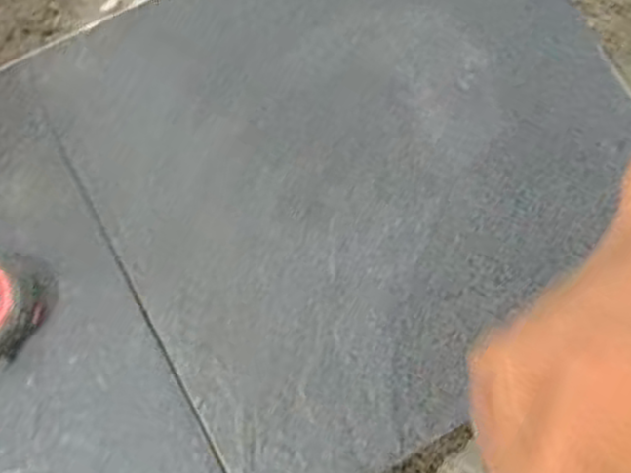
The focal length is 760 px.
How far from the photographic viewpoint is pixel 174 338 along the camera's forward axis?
537mm

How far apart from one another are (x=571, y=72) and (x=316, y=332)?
0.28m

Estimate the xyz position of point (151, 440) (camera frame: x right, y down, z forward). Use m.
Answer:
(-0.109, 0.136, 0.520)

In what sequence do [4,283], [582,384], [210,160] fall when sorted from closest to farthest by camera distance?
[582,384] → [4,283] → [210,160]

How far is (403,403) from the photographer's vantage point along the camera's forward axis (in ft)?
1.70

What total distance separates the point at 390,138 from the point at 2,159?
289 mm

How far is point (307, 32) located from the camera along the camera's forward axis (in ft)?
1.94

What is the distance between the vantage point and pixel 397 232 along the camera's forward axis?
1.803ft

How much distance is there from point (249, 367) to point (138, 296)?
9.4 centimetres

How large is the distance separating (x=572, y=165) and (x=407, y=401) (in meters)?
0.21

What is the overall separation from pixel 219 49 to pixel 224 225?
0.14 meters

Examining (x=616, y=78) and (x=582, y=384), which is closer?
(x=582, y=384)

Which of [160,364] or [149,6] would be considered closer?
[160,364]

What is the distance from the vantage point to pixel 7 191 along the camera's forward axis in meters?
0.57

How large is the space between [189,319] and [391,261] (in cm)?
14.8

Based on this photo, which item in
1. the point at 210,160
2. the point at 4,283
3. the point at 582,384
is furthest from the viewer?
the point at 210,160

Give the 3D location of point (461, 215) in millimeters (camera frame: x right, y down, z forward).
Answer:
(107, -16, 552)

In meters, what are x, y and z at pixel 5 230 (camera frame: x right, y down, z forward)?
(-0.223, -0.004, 0.559)

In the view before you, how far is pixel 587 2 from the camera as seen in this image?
61.9cm

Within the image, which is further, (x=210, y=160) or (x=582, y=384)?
(x=210, y=160)

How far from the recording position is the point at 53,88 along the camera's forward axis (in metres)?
0.59

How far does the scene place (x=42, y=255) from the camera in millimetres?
555

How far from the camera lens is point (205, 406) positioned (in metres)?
0.52
